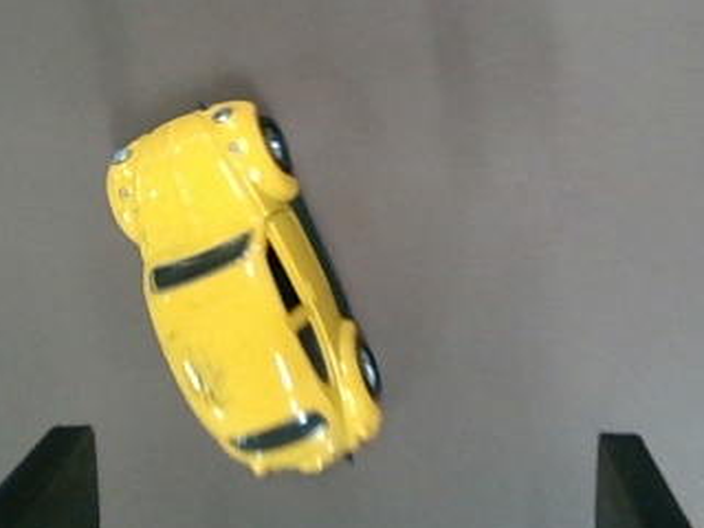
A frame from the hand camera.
The yellow beetle car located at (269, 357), left of the hand or right of it? Answer: left
Robot self-check: advance 10 cm in gripper direction; still short of the yellow beetle car? Yes or no? Answer: no
